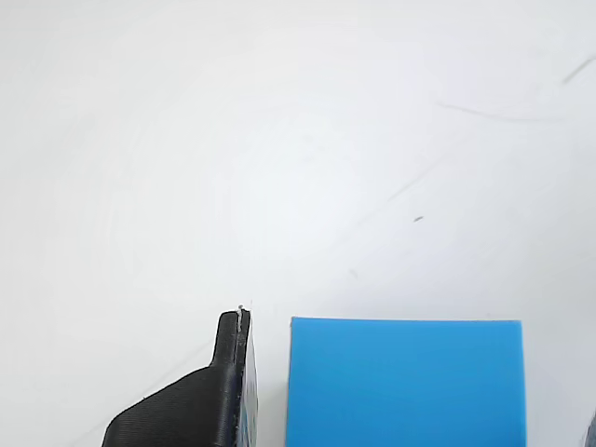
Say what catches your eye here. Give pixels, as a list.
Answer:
- blue cube (406, 382)

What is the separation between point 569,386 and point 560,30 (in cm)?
13.8

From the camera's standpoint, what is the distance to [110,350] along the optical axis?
0.158m

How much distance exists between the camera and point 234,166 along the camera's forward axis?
0.186 metres

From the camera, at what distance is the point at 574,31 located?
22.0 centimetres

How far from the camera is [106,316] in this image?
0.534ft

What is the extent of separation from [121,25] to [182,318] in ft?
0.384

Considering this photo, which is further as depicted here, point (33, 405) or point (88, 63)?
point (88, 63)

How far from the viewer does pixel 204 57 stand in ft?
0.678

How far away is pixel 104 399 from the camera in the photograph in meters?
0.152

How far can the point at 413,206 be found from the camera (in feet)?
0.591

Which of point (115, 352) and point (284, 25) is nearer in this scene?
point (115, 352)

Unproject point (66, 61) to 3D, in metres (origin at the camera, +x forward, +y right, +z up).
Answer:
(0.207, -0.089, 0.059)

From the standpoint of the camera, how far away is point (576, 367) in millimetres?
156

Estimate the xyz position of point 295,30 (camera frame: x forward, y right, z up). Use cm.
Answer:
(21.3, -0.7, 6.8)

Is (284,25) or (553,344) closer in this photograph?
(553,344)

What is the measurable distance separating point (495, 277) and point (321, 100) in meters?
0.077

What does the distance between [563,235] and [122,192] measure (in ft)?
0.427
